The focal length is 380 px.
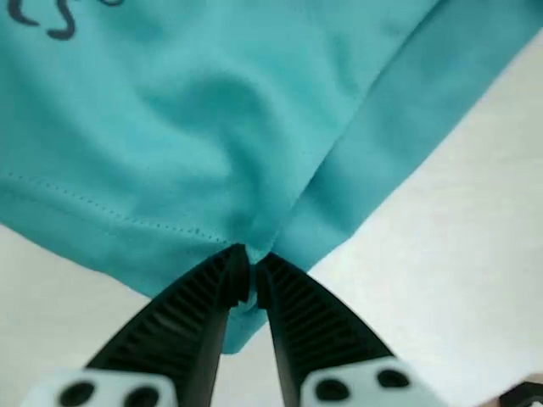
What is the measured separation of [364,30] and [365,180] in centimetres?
4.4

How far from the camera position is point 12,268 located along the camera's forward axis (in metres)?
0.143

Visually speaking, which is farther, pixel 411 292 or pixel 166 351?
pixel 411 292

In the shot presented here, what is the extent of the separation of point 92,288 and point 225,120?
0.276 feet

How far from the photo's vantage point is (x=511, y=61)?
112mm

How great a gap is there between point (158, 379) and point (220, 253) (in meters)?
0.054

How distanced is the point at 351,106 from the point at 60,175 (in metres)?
0.093

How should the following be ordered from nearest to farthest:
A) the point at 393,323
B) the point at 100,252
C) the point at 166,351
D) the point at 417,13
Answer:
the point at 166,351, the point at 417,13, the point at 100,252, the point at 393,323

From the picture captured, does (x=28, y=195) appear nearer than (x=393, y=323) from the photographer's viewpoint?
Yes

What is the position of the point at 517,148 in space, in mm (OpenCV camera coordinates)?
(79, -18, 123)

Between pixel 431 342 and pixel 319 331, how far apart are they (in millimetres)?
88

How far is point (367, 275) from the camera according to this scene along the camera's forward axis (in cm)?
14.4

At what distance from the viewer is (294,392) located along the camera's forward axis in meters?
0.078

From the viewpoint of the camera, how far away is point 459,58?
11.1 centimetres

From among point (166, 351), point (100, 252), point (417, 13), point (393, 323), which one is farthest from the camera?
point (393, 323)

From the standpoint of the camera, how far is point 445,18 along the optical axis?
0.353ft

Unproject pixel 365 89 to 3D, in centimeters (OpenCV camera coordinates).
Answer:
(2.8, -3.4, 11.5)

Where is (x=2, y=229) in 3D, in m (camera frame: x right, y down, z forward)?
(-0.095, 0.009, 0.136)

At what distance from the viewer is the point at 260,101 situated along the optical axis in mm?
113

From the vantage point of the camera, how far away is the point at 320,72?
0.112 meters

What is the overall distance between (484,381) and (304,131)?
13.7 centimetres

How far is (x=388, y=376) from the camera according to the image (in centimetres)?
7.8

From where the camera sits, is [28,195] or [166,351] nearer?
[166,351]
